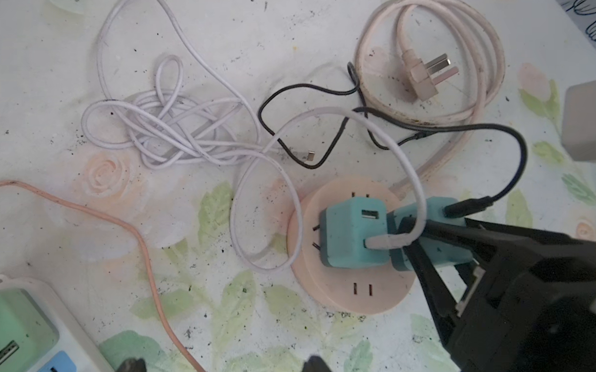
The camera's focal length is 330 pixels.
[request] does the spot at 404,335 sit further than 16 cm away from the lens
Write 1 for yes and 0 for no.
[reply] 1
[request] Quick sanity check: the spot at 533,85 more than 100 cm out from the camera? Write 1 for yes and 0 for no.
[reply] 0
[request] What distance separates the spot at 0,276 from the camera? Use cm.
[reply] 18.6 cm.
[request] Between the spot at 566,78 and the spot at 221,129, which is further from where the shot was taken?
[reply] The spot at 566,78.
